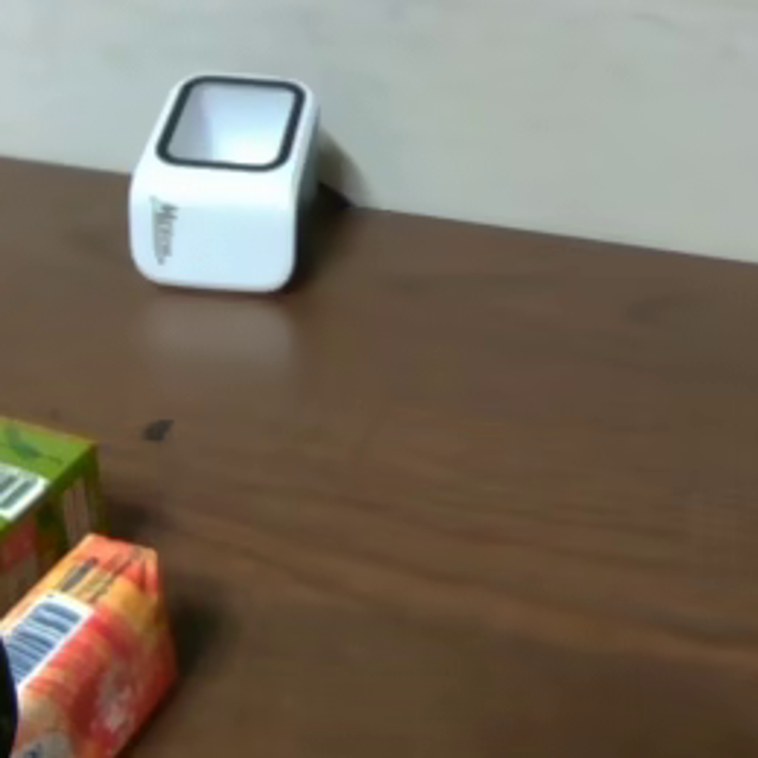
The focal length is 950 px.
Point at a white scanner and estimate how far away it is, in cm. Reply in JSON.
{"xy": [223, 190], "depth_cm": 48.4}
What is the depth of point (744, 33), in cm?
53.1
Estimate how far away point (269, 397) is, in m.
0.428
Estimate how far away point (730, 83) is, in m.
0.546
